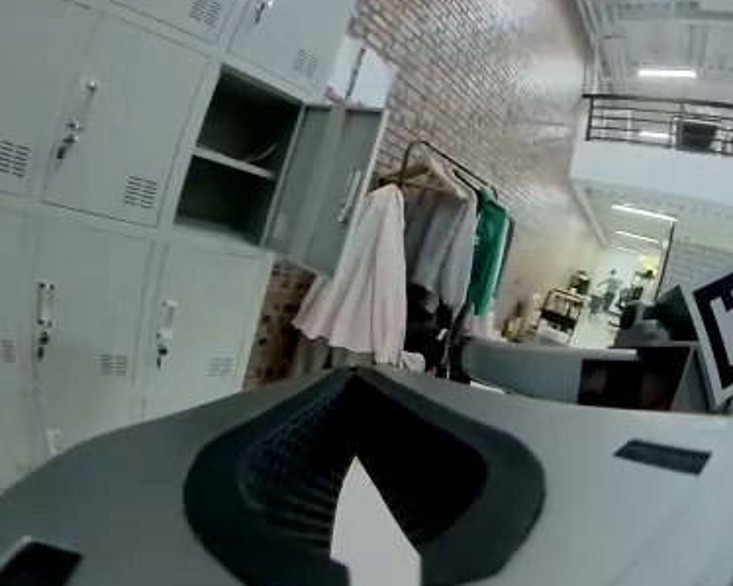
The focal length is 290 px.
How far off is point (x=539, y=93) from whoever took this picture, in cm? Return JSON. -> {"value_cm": 241.5}
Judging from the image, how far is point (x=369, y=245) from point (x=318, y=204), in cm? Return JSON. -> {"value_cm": 52.2}
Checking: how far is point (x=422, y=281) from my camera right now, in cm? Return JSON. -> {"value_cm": 139.4}
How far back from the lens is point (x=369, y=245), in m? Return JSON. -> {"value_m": 1.187}
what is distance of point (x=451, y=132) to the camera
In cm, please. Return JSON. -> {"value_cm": 169.9}
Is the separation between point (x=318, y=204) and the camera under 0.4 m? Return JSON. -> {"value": false}
